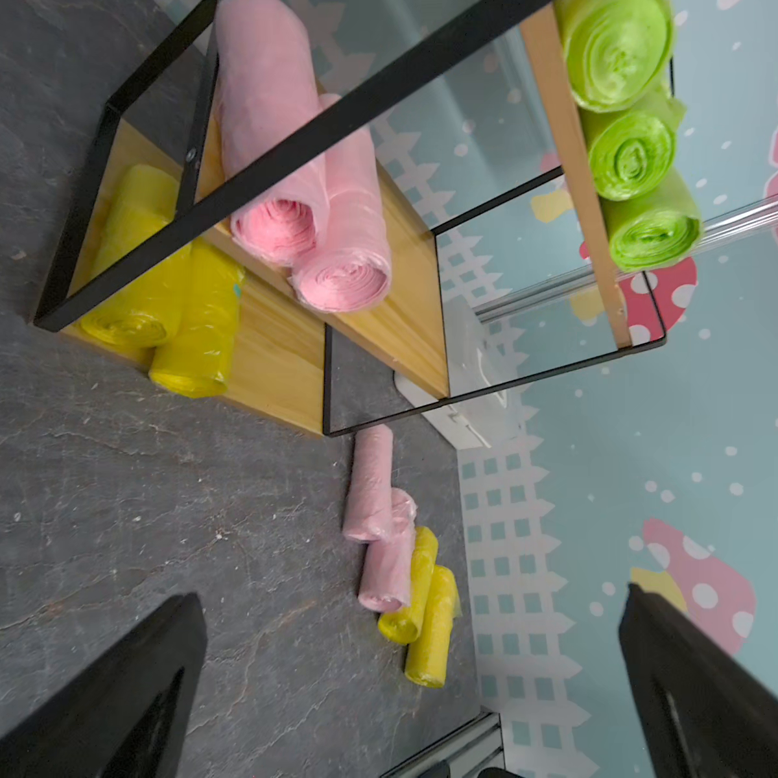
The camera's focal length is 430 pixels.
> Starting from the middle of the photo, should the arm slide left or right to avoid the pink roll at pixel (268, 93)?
right
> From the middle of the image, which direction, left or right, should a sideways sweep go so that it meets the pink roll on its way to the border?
left
